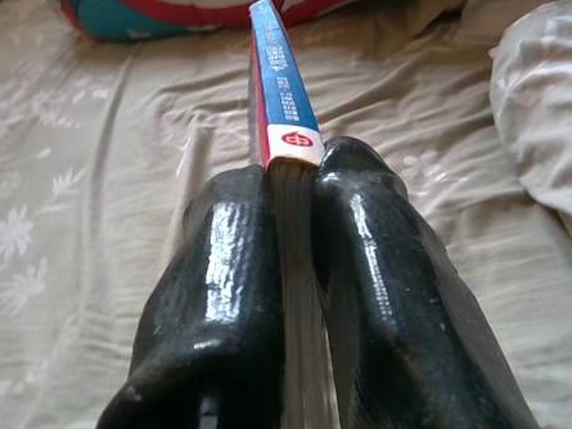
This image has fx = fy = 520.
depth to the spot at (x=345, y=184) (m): 0.078
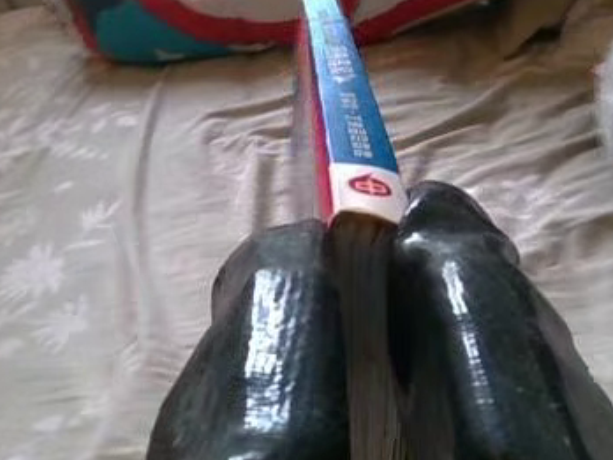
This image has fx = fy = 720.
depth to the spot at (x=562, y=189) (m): 0.674
